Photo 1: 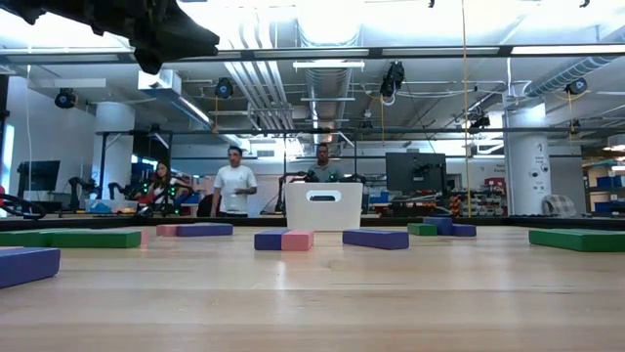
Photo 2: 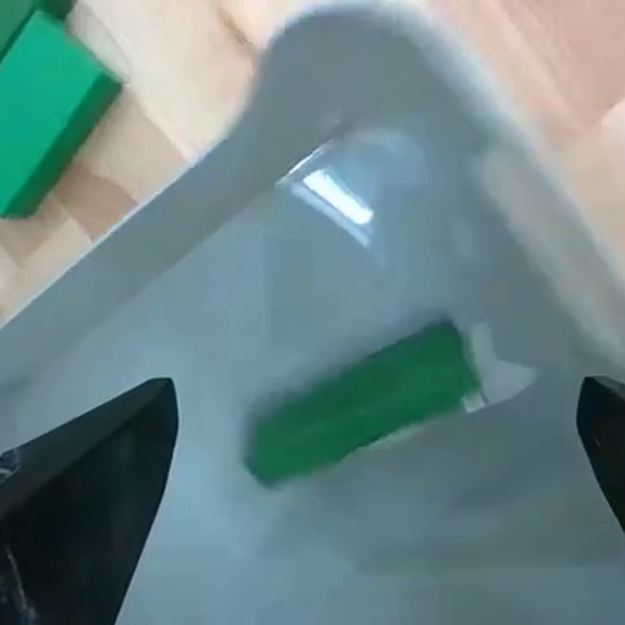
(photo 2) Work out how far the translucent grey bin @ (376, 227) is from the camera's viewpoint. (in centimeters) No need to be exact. ~18 cm.
